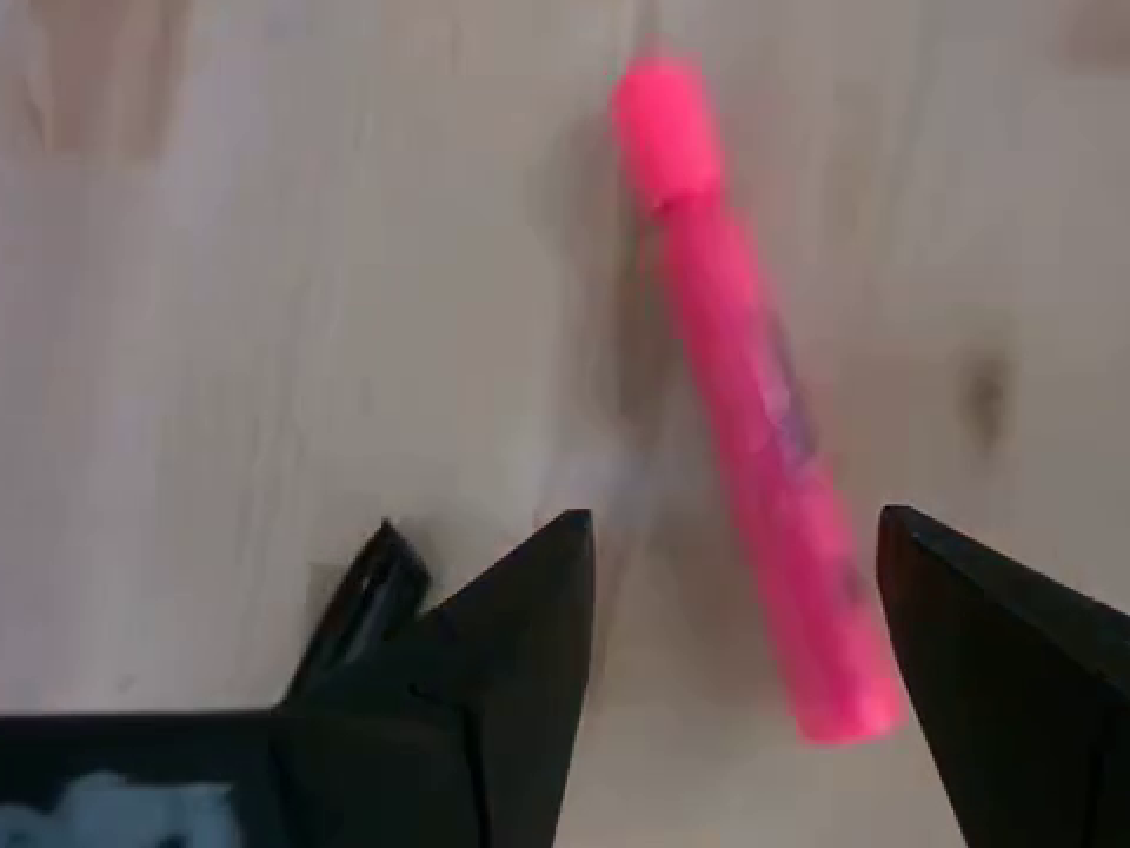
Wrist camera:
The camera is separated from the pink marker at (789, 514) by 13 cm.
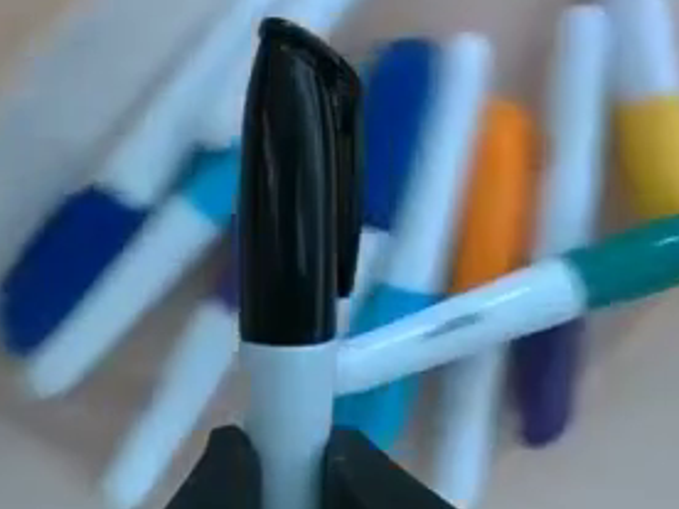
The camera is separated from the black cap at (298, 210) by 9 cm.
